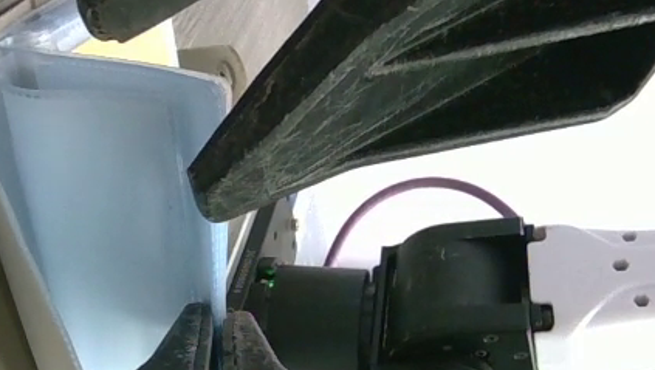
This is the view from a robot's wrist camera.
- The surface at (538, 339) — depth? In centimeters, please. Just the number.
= 29.9
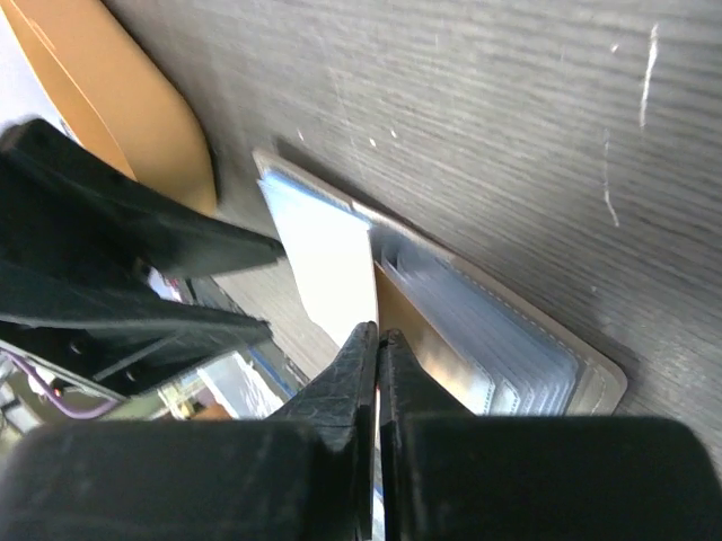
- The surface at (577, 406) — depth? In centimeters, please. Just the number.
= 12.5
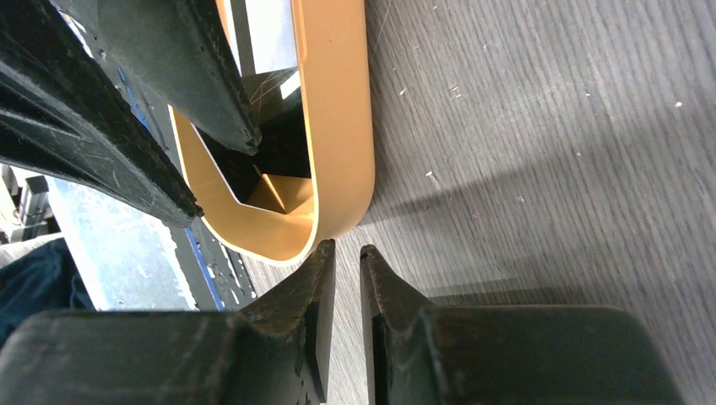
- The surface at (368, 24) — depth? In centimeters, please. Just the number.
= 14.6
